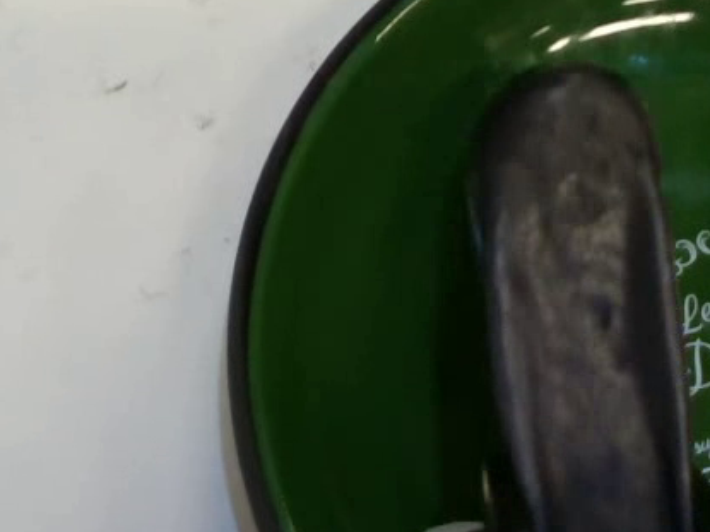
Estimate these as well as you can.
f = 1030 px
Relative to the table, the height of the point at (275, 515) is 30 millimetres.
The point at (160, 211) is 0 millimetres above the table.
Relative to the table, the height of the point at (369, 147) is 21 millimetres.
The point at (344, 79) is 31 millimetres above the table.
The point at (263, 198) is 31 millimetres above the table.
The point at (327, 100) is 31 millimetres above the table.
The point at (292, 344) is 22 millimetres above the table.
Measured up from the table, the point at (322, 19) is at 0 millimetres.
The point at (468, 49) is 19 millimetres above the table.
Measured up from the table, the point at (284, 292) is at 25 millimetres.
